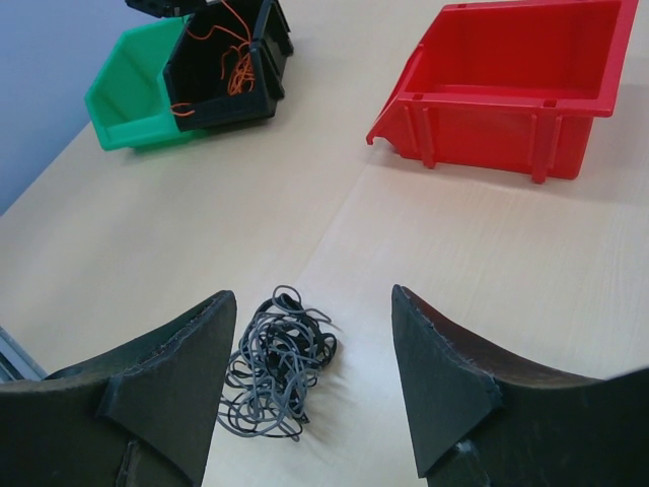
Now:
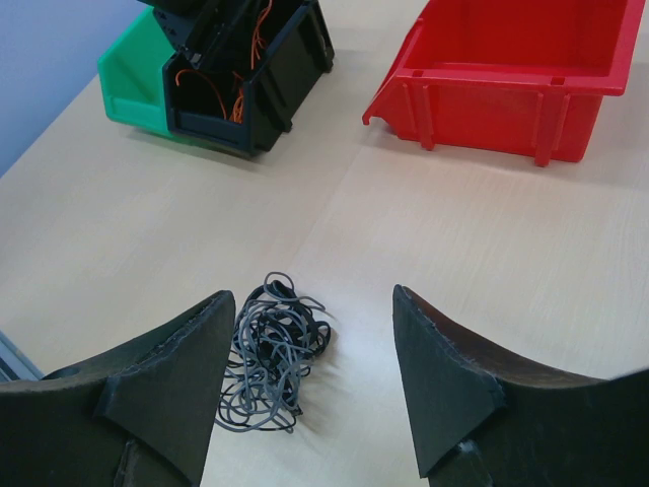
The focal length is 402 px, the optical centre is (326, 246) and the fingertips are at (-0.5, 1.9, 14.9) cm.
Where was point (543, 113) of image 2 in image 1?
[537, 133]
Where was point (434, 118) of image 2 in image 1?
[435, 138]
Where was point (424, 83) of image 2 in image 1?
[424, 106]
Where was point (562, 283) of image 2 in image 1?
[560, 295]
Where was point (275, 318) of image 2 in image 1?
[283, 330]
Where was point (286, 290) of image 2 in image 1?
[293, 303]
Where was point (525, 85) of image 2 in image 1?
[520, 107]
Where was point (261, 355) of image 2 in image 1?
[269, 365]
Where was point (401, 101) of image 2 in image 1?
[402, 123]
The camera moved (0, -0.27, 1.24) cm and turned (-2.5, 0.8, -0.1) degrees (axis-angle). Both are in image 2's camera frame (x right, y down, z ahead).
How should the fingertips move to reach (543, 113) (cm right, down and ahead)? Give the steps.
Match in image 1: (537, 133)
Lens distortion: small
With the camera's turn undone = (537, 133) rotated by (2.5, -0.8, 0.1) degrees = (533, 115)
Disparity in x = 533 - 543 = -10 px
Pixels from centre = 533 - 326 = 207 px
Depth = (focal length · move right - pixels from centre · move ahead) / disparity = (402 · 0 - 207 · 1.24) / (-10) = (0 - 256.68) / (-10) = -256.68 / (-10) = 25.7 cm
Right of the camera ≈ 14.0 cm
Down from the camera ≈ -8.6 cm
From the fingertips = (right, down, depth) - fingertips = (14.0, -8.6, 25.7) - (-0.5, 1.9, 14.9) = (14.5, -10.5, 10.8) cm
If I closed now, would that point be between the fingertips? no
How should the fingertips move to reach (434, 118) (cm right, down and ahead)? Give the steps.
Match in image 1: (435, 138)
Lens distortion: small
With the camera's turn undone = (435, 138) rotated by (2.5, -0.8, 0.1) degrees = (431, 120)
Disparity in x = 431 - 434 = -3 px, too small to triangulate
Depth ≈ 31.0 cm
Right of the camera = (x - centre x) · depth / focal length = (434 - 326) · 31.0 / 402 = 8.3 cm
Down from the camera = (y - centre y) · depth / focal length = (118 - 246) · 31.0 / 402 = -9.9 cm
From the fingertips = (right, down, depth) - fingertips = (8.3, -9.9, 31.0) - (-0.5, 1.9, 14.9) = (8.8, -11.8, 16.1) cm
If I closed now, would that point be between the fingertips? no
